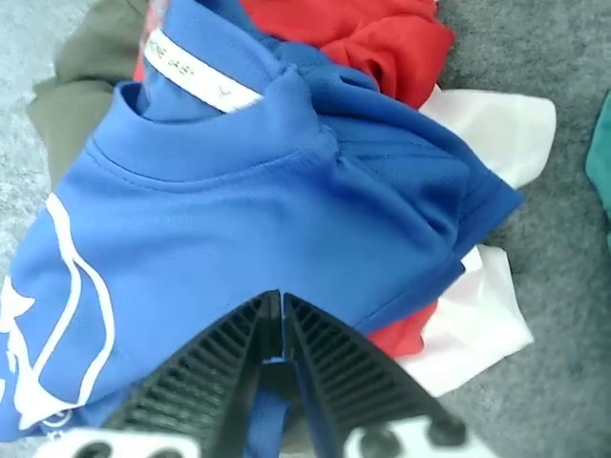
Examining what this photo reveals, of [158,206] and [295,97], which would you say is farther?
[158,206]

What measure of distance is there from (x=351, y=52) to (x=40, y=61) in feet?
0.630

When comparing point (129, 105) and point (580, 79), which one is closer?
point (129, 105)

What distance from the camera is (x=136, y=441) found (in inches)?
2.77

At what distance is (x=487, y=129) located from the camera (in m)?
0.191

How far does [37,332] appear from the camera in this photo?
164 mm

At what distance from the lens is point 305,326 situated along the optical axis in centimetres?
10.9

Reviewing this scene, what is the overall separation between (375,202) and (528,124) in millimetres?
104

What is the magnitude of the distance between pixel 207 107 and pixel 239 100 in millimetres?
12

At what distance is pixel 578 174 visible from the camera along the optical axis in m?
0.220

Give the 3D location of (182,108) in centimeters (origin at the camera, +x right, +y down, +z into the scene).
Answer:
(-4.0, -4.0, 14.3)

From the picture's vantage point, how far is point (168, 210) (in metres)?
0.149

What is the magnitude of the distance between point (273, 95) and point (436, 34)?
9.2cm

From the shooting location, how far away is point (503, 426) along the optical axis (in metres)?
0.245

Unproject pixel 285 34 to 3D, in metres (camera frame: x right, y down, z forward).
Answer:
(-0.007, -0.080, 0.176)

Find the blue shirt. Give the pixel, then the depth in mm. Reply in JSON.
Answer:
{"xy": [240, 219], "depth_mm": 145}

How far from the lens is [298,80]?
123 millimetres

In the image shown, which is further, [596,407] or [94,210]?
[596,407]
